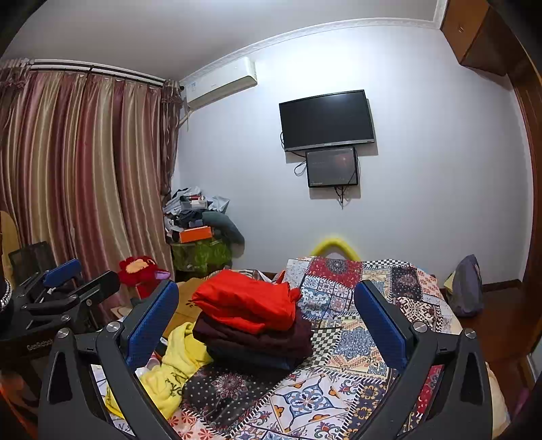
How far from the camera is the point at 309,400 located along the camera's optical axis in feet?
1.00

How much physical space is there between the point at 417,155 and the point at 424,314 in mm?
1212

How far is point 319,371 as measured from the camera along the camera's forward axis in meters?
0.39

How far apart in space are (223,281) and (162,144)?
2.04 meters

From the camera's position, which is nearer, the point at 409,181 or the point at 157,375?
the point at 157,375

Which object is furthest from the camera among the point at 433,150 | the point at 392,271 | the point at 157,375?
the point at 433,150

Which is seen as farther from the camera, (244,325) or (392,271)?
(392,271)

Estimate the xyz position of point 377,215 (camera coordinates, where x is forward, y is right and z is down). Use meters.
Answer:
(1.425, 0.871, -0.062)

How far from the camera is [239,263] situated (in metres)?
2.09

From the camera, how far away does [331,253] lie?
1631 mm

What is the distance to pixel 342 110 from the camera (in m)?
1.33

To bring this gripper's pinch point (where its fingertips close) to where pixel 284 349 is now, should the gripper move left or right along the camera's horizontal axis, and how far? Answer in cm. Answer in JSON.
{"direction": "right", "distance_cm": 4.7}

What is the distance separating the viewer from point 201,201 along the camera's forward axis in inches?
73.06

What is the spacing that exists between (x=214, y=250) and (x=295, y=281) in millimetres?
1122

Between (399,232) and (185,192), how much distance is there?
201.3cm

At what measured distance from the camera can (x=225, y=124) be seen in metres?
1.88

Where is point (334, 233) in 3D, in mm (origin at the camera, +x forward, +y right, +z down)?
(1606, 575, 74)

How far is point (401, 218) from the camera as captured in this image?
1.34 meters

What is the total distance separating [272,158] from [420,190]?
1.26 meters

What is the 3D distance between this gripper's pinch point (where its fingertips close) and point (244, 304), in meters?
0.32

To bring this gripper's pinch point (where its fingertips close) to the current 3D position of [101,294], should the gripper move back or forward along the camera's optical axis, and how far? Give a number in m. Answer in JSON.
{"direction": "back", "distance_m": 0.021}

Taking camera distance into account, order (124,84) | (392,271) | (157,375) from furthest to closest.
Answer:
1. (124,84)
2. (392,271)
3. (157,375)

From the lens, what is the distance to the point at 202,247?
168.7cm

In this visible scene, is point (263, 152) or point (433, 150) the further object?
point (263, 152)

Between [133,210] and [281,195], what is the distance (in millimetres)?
1336

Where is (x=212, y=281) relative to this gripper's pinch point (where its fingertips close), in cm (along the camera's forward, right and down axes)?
(35.1, -12.5, 10.3)

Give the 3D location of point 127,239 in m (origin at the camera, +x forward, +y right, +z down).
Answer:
(1.543, -1.192, 0.137)
